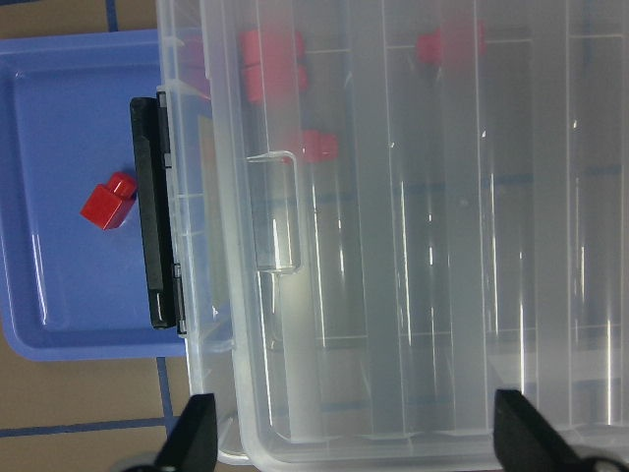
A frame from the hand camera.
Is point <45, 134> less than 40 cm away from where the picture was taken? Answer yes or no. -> no
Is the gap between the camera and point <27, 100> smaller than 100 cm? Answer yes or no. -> yes
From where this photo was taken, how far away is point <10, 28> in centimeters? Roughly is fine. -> Looks like 48 cm.
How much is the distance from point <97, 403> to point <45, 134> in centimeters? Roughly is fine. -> I get 31 cm.
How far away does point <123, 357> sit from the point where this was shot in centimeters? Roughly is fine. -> About 51 cm.
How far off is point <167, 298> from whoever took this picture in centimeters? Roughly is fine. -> I'd say 33 cm.
